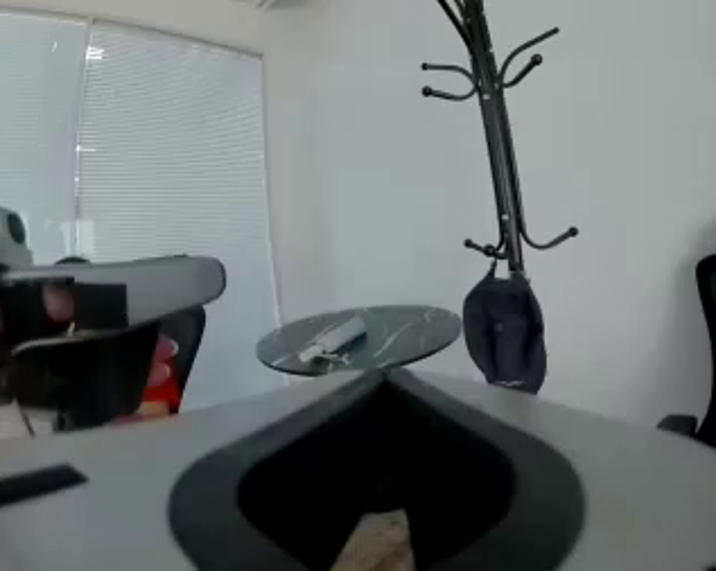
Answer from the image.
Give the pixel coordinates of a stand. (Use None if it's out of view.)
(500, 125)
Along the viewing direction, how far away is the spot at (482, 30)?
0.53 m
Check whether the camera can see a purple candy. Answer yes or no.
no
